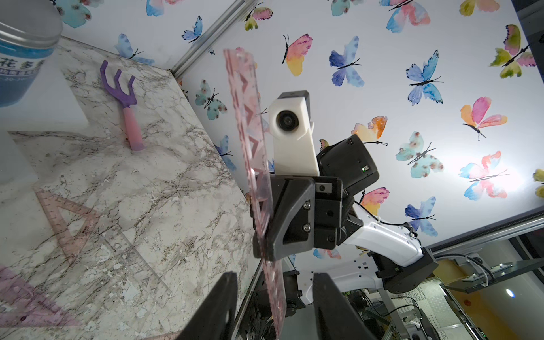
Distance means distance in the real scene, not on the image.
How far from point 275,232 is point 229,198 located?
0.579 m

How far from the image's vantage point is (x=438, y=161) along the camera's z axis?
63.6 centimetres

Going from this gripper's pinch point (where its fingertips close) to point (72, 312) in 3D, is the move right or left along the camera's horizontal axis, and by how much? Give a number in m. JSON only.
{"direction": "left", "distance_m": 0.270}

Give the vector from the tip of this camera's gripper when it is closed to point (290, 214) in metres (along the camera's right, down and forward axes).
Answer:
(0.012, -0.021, 0.047)

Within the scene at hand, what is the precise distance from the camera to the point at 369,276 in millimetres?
429

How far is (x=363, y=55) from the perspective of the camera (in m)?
0.626

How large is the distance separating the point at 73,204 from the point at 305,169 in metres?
0.374

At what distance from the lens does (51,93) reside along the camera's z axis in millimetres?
199

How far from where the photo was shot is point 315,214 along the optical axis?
189 mm

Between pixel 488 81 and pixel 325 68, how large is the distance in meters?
0.469

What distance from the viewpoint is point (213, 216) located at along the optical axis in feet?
1.868

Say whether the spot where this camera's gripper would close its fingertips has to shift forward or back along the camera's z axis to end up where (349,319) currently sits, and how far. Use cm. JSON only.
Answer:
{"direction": "back", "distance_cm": 3.1}

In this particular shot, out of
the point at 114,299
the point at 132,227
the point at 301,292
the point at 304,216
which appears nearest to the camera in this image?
the point at 304,216

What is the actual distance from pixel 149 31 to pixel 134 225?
1.655ft

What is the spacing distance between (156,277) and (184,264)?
6.4 cm

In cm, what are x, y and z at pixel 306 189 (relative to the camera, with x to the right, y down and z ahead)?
(2.7, 1.2, 15.8)

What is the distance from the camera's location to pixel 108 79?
46.2 cm

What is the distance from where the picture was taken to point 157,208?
42.6 cm

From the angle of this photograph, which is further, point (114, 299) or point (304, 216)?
point (114, 299)

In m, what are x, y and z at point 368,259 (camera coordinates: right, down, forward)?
(0.225, 0.193, 0.455)

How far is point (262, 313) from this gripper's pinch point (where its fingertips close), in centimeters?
54.3

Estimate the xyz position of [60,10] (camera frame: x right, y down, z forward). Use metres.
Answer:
(-0.426, -0.305, 0.380)

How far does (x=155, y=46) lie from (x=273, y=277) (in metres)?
0.727

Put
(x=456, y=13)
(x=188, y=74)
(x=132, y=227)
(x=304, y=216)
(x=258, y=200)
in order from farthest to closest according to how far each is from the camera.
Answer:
(x=188, y=74)
(x=456, y=13)
(x=132, y=227)
(x=304, y=216)
(x=258, y=200)

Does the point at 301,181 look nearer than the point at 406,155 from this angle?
Yes

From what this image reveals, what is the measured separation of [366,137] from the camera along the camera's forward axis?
26.69 inches

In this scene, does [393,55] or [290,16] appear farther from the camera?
[290,16]
